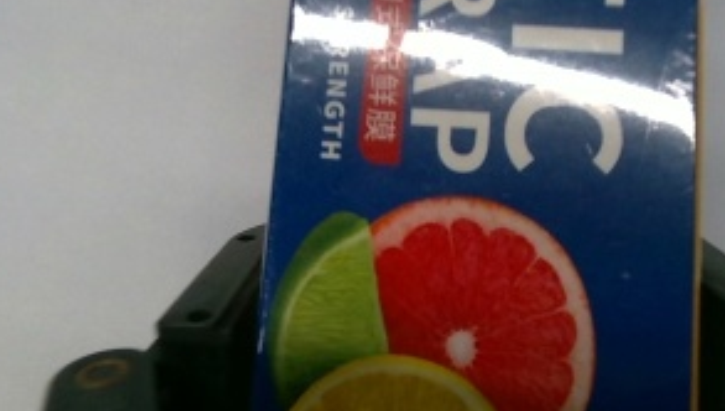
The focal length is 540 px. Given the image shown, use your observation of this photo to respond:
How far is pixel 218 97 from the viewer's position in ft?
0.414

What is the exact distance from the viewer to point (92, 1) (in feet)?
0.434

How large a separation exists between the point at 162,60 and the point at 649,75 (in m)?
0.106

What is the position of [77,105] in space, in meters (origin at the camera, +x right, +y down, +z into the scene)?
(-0.065, -0.023, 0.130)

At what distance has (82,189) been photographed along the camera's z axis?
0.127m

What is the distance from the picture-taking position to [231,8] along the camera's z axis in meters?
0.128

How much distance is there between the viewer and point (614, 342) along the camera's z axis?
0.193 feet

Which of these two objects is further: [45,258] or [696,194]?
[45,258]

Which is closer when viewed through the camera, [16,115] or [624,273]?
[624,273]

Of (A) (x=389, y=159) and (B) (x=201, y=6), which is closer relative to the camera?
(A) (x=389, y=159)

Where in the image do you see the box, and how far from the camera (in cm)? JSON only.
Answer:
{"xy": [483, 229], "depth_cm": 6.2}

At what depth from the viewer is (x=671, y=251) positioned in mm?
57

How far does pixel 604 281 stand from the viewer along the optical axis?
60 millimetres

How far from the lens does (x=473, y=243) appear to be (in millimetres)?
62

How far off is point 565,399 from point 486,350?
0.034 feet

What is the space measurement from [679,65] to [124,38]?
0.387ft

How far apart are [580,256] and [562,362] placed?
0.012 meters

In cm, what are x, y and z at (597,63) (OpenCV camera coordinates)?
(2.9, -1.7, 6.3)
